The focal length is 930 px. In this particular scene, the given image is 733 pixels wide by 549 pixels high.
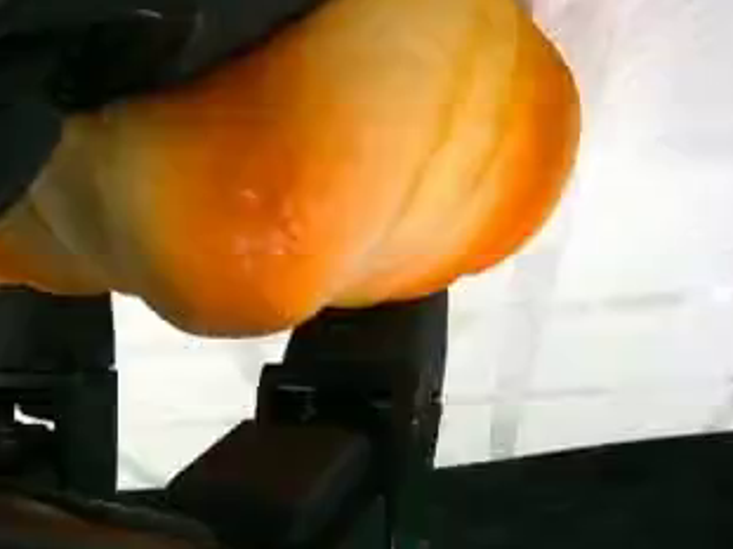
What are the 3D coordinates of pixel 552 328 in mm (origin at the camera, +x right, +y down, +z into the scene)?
(57, 17, 294)

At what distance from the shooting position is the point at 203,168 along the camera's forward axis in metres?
0.09

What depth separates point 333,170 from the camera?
0.10m

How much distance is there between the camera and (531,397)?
363 millimetres

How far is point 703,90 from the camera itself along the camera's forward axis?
0.584ft

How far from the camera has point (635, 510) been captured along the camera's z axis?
0.71m

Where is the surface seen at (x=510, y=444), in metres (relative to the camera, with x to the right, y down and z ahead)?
(0.067, 0.080, 0.436)

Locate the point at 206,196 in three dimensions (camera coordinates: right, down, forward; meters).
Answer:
(-0.016, -0.008, 0.094)

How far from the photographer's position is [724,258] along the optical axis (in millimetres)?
252

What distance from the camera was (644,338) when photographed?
0.31m

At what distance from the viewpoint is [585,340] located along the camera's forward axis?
0.30 meters

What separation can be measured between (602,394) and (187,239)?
294 mm

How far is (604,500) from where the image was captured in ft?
2.33
